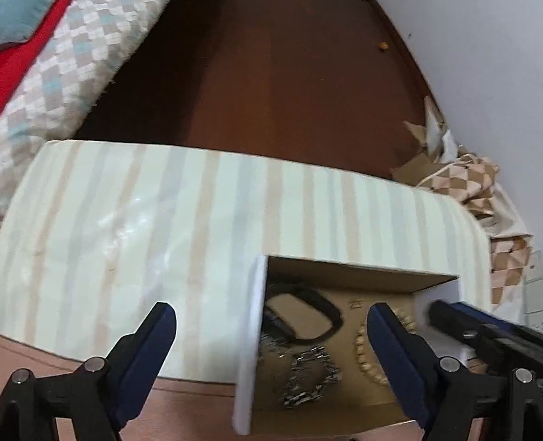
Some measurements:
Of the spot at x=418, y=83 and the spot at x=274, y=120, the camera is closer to the spot at x=274, y=120.
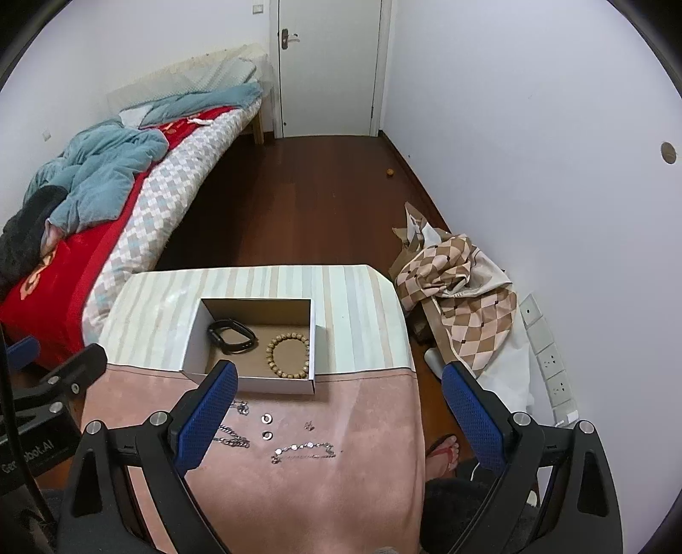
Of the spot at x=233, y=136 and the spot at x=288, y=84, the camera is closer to the spot at x=233, y=136.
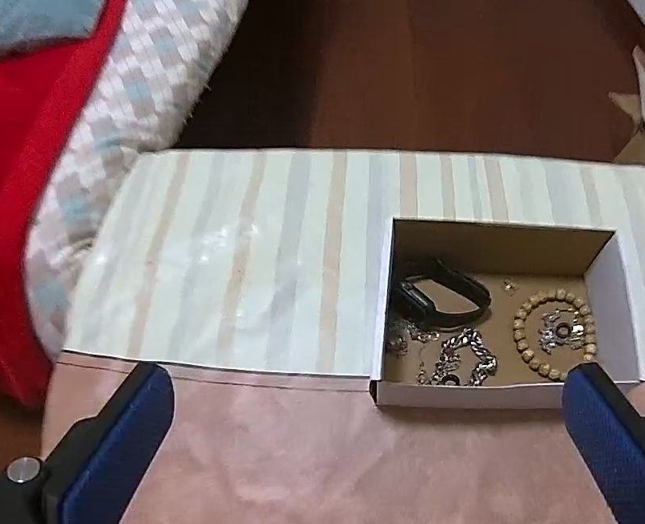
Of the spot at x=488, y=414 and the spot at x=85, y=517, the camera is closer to the spot at x=85, y=517.
